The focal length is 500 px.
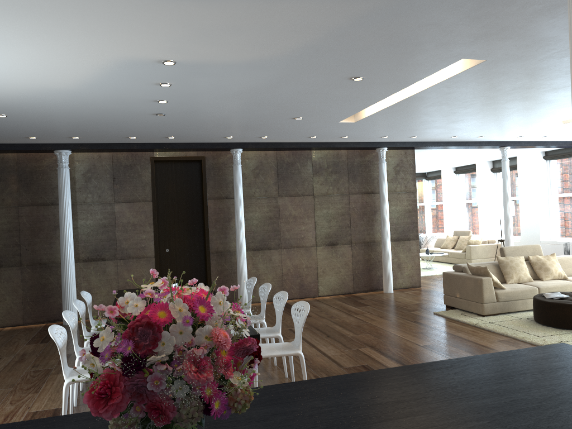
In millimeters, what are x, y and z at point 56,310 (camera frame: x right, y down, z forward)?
(-3919, 1633, 8446)

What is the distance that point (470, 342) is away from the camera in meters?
5.98

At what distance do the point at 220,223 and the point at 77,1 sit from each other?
6.40 m

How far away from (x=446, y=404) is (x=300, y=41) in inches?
117

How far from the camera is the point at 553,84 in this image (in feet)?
18.7

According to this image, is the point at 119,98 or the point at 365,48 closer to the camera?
the point at 365,48

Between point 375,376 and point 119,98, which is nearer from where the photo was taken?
point 375,376

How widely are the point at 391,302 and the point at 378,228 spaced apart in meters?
1.83

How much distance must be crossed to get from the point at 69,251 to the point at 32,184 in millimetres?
1317

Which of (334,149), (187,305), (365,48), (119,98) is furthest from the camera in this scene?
(334,149)

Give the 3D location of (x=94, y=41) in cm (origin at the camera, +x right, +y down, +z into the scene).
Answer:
(-142, -129, 367)

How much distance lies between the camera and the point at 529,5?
11.1 ft

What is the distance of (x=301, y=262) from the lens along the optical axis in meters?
9.68

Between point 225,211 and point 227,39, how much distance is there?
224 inches

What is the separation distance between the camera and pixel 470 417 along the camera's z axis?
1645mm

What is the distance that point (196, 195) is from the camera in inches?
369

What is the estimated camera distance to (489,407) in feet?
5.64

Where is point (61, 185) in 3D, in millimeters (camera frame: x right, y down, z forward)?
(-3731, -477, 8219)

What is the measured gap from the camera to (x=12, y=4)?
301 cm

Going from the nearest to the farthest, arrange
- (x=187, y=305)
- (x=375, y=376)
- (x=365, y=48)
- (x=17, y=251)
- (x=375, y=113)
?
(x=187, y=305) → (x=375, y=376) → (x=365, y=48) → (x=375, y=113) → (x=17, y=251)

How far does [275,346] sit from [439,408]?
9.70 ft

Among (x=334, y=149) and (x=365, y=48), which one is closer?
(x=365, y=48)

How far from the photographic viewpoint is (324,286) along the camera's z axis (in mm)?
9806
